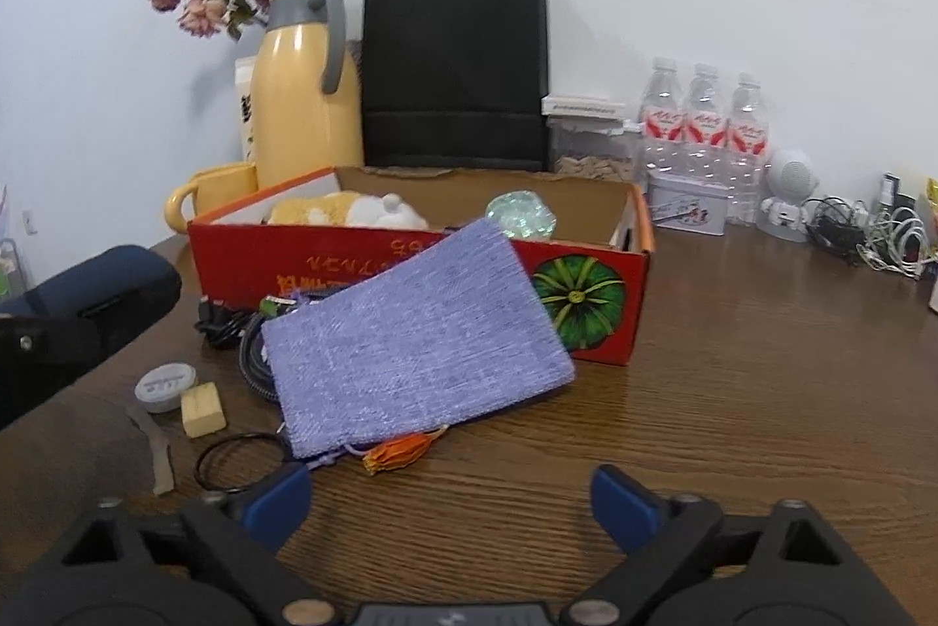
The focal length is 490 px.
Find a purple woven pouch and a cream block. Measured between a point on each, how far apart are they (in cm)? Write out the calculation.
Purple woven pouch: at (414, 340), depth ≈ 23.6 cm
Cream block: at (203, 409), depth ≈ 22.6 cm
Offset in the image plane ≈ 11.5 cm
Depth offset = 23.6 - 22.6 = 1.0 cm
Distance = sqrt(offset in the image plane^2 + depth offset^2) = sqrt(11.5^2 + 1.0^2) = 11.5 cm
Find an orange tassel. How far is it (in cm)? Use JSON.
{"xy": [403, 451], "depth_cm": 20.7}
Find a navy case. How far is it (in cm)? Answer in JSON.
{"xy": [112, 287], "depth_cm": 17.1}
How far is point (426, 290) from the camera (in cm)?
25.4
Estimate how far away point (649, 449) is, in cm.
21.5
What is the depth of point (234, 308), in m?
0.335
